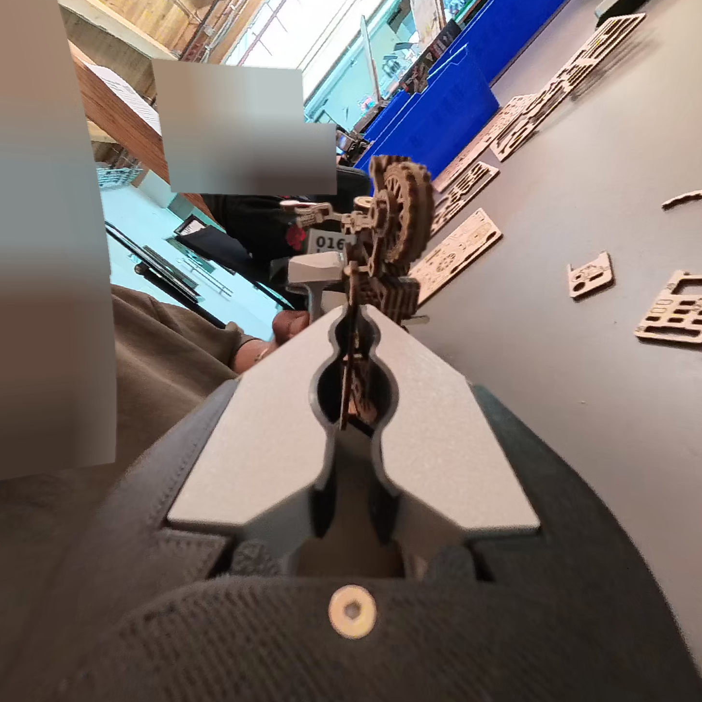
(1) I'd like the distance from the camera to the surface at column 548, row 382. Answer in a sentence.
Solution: The distance between the lens and the surface at column 548, row 382 is 0.195 metres.
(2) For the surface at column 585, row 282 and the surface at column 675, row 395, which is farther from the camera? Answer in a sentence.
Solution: Between the surface at column 675, row 395 and the surface at column 585, row 282, the one that lies farther from the camera is the surface at column 585, row 282.
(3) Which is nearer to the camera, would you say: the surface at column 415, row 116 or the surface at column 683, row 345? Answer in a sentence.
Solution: Between the surface at column 415, row 116 and the surface at column 683, row 345, the one closer to the camera is the surface at column 683, row 345.
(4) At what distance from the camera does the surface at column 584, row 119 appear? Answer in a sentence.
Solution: The surface at column 584, row 119 sits 0.351 metres from the camera.
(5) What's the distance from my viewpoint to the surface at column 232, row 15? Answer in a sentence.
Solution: The surface at column 232, row 15 appears at a camera distance of 4.767 metres.
